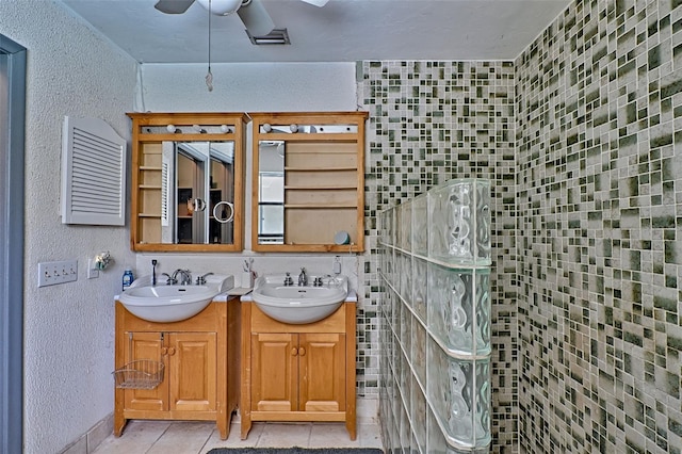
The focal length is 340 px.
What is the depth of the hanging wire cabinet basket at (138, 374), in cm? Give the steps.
Opposite edges: (112, 373), (164, 373)
Physical size ≈ 31.9 cm
Size in pixels = 164 − 112 = 52 px
Distance from the camera = focal length × physical size / size in pixels = 340 × 31.9 / 52 = 208.6 cm
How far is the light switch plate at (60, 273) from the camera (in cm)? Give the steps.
Opposite edges: (37, 275), (77, 271)
Physical size ≈ 21.0 cm
Size in pixels = √((77 − 37)² + (275 − 271)²) = 40 px
Distance from the camera = focal length × physical size / size in pixels = 340 × 21.0 / 40 = 178.5 cm
